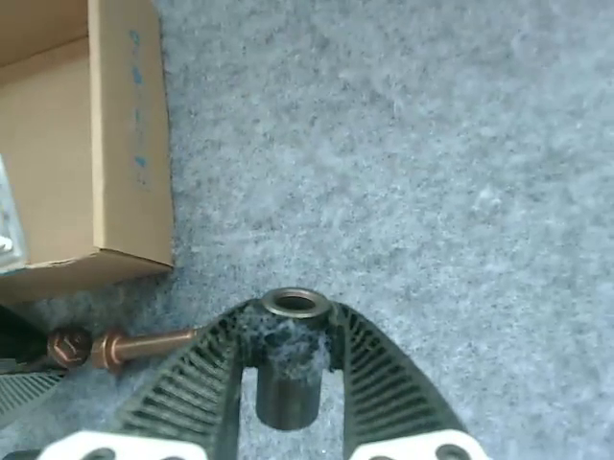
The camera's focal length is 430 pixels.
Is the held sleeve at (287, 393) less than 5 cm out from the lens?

no

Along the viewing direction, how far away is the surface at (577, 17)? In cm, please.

18.5 cm

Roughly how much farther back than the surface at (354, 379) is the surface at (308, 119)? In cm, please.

11.0 cm

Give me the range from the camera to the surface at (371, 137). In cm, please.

19.5 cm

